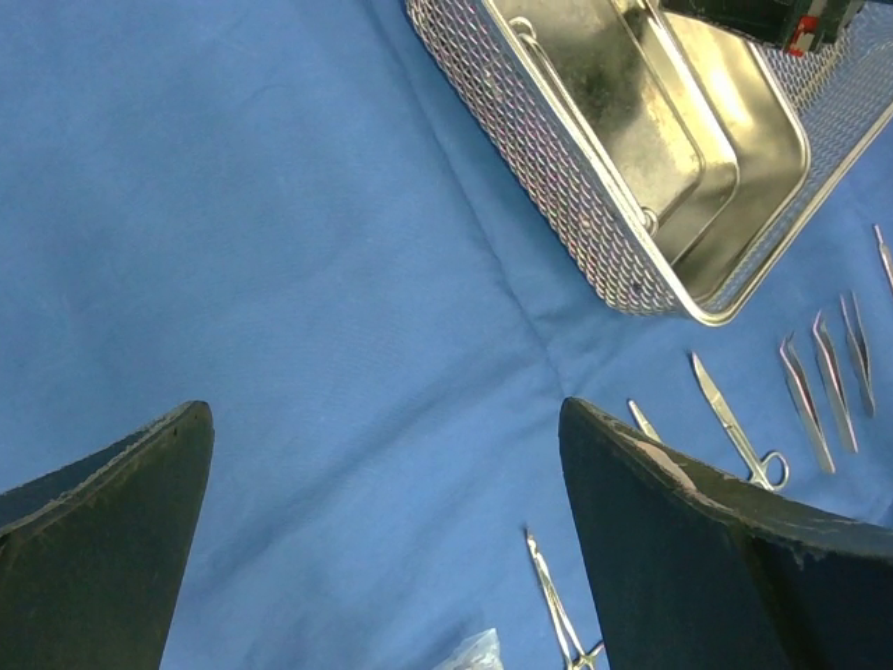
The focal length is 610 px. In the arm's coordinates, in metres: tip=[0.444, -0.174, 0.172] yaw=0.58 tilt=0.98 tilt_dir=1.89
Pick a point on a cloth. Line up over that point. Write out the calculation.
Cloth: at (148, 205)
Where the gripper would land: (270, 389)
Error right in the picture ~ -0.057 m
Error up in the picture ~ 0.085 m
Picture right, in the arm's axes = (cos(yaw), sin(yaw)) = (cos(0.58), sin(0.58)) = (0.836, 0.548)
Picture up, in the arm's axes = (-sin(yaw), cos(yaw)) = (-0.548, 0.836)
Move = error right * picture right + error up * picture up = -0.057 * (0.836, 0.548) + 0.085 * (-0.548, 0.836) = (-0.094, 0.040) m
New position = tip + move = (0.444, -0.174) + (-0.094, 0.040) = (0.350, -0.134) m
Distance to move = sqrt((-0.094)**2 + 0.040**2) = 0.102 m
Lined up before the move (within 0.02 m)? 0.102 >= 0.02, so no
